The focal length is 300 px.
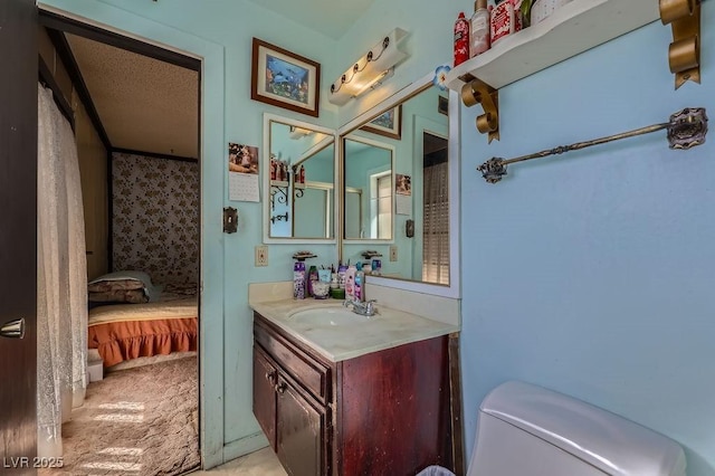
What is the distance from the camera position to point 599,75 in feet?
2.77

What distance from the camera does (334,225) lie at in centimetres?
201

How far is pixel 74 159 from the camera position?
205 cm

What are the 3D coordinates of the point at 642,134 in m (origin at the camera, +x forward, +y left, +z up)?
(0.75, -0.71, 0.26)

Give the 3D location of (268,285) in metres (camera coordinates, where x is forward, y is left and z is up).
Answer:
(1.74, 0.51, -0.27)

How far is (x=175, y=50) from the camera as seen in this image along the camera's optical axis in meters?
1.49

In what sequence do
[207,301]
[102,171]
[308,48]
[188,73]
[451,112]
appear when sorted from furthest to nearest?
[102,171] > [188,73] > [308,48] > [207,301] > [451,112]

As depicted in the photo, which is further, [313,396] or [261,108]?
[261,108]

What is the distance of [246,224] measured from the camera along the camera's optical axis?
167cm

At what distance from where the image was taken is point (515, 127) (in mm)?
1042

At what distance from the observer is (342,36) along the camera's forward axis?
6.33ft

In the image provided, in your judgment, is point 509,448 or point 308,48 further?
point 308,48

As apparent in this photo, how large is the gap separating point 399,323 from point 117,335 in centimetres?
268

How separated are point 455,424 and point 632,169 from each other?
104cm

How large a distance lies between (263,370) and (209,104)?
139cm

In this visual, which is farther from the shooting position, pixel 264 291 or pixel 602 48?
pixel 264 291

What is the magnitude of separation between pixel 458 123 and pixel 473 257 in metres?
0.55

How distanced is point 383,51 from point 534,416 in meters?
1.58

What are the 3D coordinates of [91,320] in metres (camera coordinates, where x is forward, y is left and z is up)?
(2.52, 2.22, -0.68)

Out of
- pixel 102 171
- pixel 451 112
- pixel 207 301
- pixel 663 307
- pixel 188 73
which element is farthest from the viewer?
pixel 102 171

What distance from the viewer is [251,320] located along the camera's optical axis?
1683 mm

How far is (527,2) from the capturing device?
2.78ft

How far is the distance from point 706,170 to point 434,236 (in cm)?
81
